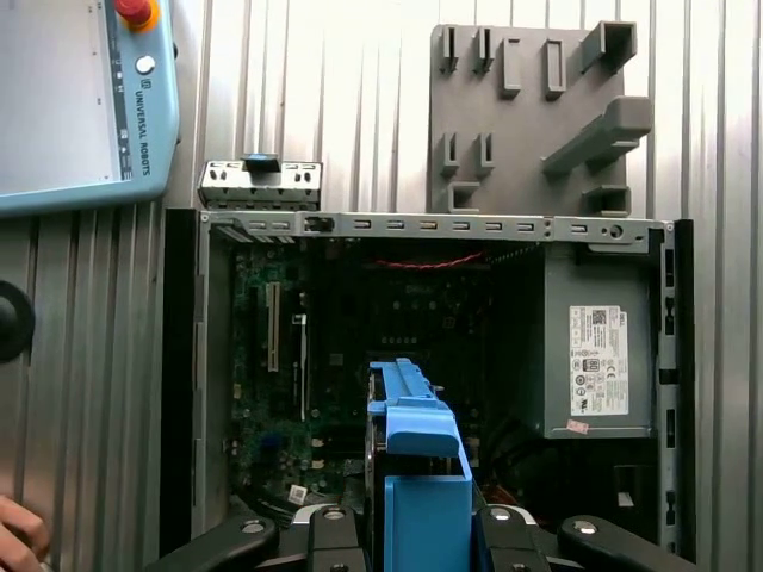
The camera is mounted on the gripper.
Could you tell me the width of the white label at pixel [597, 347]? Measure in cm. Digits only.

4.2

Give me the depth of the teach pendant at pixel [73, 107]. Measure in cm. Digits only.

44.1

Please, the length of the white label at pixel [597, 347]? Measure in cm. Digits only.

7.7

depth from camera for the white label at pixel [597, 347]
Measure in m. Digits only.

0.333

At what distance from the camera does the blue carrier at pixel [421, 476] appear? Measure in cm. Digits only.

11.3

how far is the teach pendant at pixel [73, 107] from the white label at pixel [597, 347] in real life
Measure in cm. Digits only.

50.6

